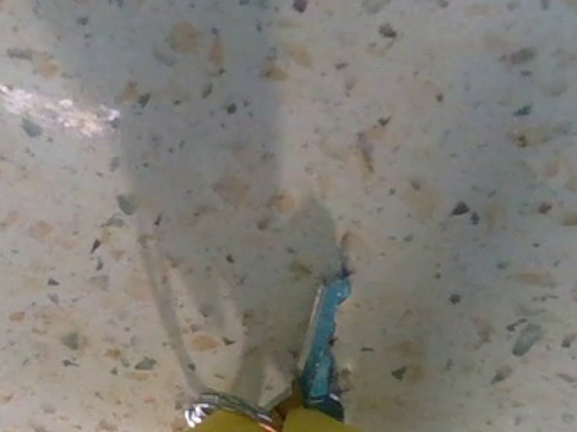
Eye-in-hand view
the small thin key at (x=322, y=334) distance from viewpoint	3.6 inches.
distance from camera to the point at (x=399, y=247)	3.4 inches.
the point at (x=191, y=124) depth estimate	3.1 inches.
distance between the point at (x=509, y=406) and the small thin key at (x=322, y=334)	1.1 inches.
